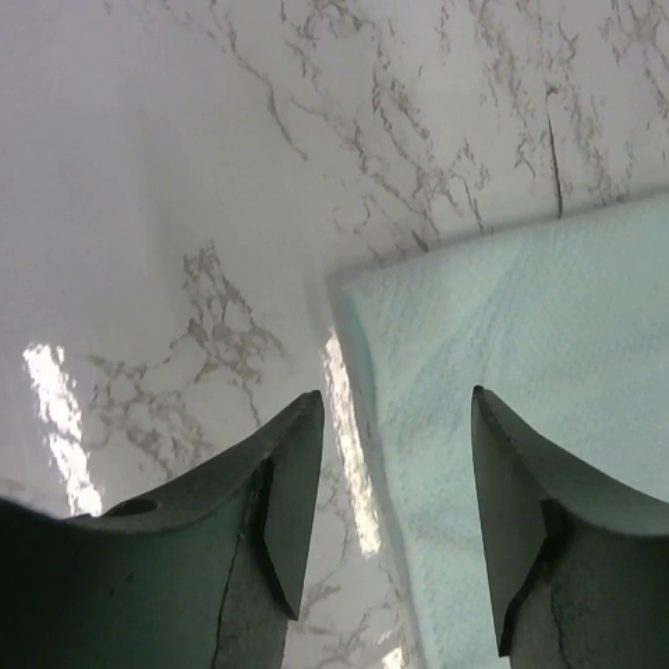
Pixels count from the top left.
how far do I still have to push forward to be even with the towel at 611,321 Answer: 94 mm
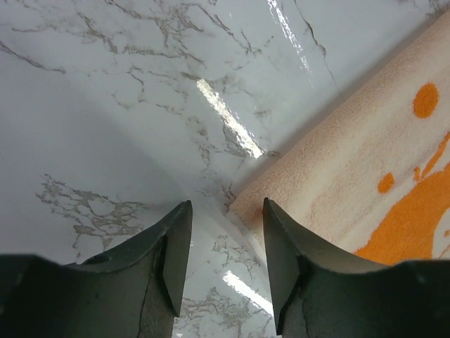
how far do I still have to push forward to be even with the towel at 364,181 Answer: 37 mm
